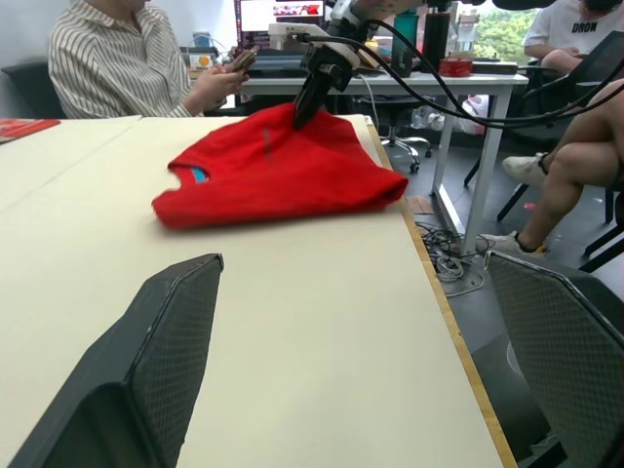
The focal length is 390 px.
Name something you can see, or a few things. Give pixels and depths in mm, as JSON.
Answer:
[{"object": "t-shirt", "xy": [284, 166], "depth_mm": 424}, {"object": "striped shirt", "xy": [128, 58], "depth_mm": 911}]

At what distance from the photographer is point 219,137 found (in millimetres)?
492

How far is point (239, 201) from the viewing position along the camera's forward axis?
35.2 cm

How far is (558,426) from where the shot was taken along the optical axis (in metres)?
0.074

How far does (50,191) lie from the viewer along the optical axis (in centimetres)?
42.7

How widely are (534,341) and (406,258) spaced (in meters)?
0.222

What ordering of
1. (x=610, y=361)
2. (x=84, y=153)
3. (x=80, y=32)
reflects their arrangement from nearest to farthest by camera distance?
1. (x=610, y=361)
2. (x=84, y=153)
3. (x=80, y=32)

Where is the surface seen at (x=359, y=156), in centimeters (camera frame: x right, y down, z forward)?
(5.6, -9.0, 45.1)

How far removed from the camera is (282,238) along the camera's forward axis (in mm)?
329

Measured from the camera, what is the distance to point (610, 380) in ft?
0.200

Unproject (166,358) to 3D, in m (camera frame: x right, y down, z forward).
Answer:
(-0.026, 0.022, 0.067)

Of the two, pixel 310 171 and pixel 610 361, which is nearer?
pixel 610 361

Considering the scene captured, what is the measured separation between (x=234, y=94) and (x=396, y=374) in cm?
105.8

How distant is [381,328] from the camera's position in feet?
0.772

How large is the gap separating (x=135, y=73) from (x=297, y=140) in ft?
2.140

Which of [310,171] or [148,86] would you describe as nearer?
[310,171]

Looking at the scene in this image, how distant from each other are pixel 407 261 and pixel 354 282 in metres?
0.050

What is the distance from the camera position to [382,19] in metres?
0.457
